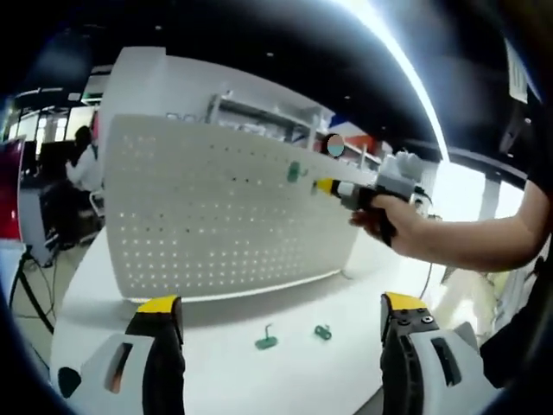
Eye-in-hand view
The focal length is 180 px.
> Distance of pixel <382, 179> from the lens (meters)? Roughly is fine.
~0.25 m
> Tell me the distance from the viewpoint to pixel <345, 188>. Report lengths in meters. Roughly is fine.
~0.29 m
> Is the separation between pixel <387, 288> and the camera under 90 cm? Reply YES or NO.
YES
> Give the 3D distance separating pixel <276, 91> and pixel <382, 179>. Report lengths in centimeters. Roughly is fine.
~321 cm
